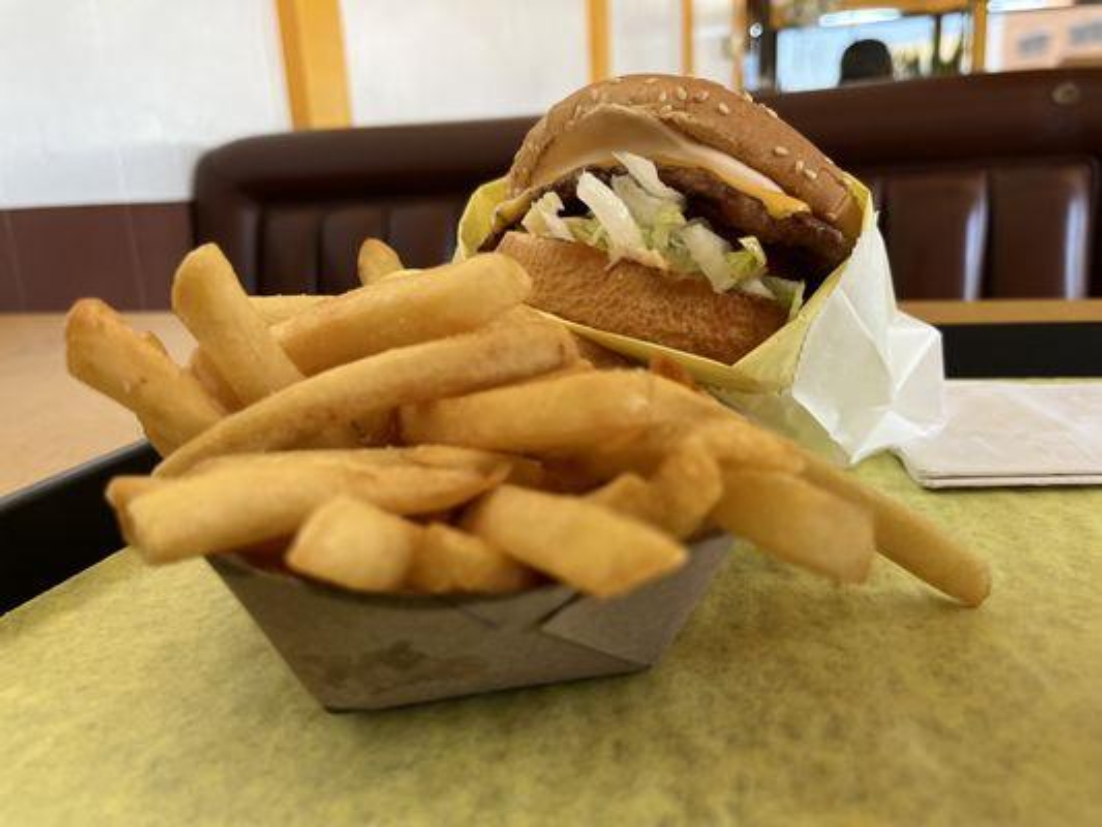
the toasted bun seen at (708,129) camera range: 0.46 meters
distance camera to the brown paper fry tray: 0.28 meters
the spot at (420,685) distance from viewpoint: 0.30 meters
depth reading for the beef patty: 0.45 meters
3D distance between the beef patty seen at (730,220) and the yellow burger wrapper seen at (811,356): 0.05 meters
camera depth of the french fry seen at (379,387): 0.30 meters
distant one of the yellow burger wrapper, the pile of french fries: the yellow burger wrapper
